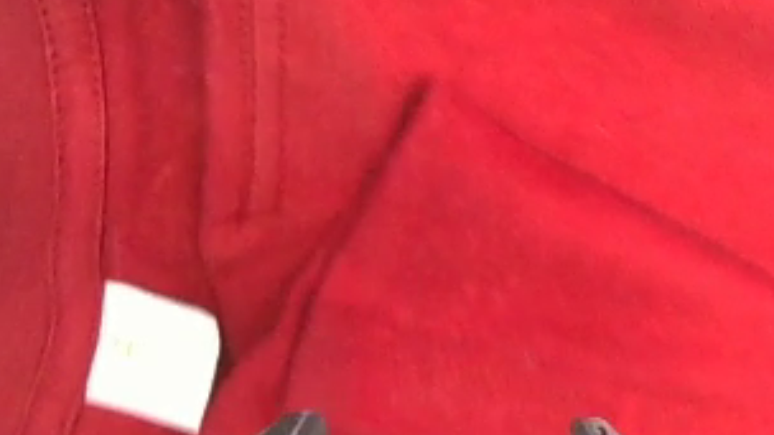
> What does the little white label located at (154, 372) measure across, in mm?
25
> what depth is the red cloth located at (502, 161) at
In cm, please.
22
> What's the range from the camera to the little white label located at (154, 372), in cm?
21
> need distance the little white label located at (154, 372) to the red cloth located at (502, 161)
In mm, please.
89
